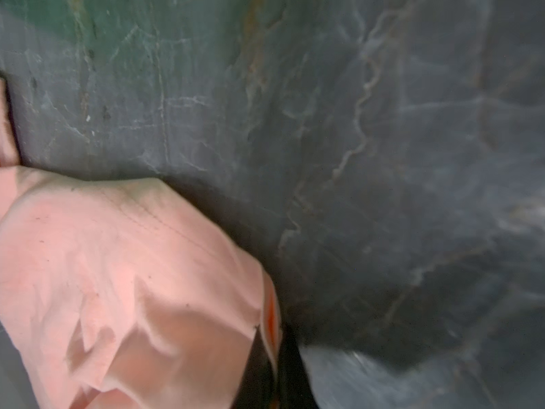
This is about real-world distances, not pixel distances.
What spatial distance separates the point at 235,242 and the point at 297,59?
2.62 inches

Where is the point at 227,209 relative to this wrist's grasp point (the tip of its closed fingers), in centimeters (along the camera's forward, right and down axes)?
(0.1, -2.0, -4.9)

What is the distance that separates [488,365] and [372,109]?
0.074 metres

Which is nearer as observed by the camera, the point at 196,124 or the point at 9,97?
the point at 196,124

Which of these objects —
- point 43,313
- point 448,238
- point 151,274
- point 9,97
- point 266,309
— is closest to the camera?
point 448,238

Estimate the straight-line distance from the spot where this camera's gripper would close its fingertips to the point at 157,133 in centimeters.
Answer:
9.6

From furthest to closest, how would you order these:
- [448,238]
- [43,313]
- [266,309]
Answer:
[43,313]
[266,309]
[448,238]

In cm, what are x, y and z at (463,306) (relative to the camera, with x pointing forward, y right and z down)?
(6.2, 5.3, 2.7)

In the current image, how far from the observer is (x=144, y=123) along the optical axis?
0.346ft

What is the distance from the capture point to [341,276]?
0.078 m

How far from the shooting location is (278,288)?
3.66 inches

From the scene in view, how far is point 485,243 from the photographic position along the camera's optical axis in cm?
5.7

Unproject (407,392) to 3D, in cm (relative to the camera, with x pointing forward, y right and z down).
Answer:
(7.7, 4.6, 6.0)

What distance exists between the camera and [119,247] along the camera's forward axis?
12.7 centimetres

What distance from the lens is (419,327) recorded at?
7.0 cm

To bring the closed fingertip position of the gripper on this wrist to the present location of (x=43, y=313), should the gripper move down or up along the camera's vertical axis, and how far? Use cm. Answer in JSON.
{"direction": "down", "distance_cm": 4.7}

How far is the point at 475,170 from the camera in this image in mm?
54

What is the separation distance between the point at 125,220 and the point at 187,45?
81 millimetres

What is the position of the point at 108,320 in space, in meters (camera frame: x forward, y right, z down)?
(0.161, -0.113, 0.075)

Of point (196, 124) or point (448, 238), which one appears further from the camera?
point (196, 124)

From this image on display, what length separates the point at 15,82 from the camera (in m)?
0.154

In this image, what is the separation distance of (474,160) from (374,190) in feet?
0.076

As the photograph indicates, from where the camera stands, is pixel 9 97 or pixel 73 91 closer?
pixel 73 91

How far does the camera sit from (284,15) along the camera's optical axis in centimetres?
6.6

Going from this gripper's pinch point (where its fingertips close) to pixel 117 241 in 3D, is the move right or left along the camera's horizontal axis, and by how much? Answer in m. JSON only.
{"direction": "left", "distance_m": 0.085}

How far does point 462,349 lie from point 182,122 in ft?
0.393
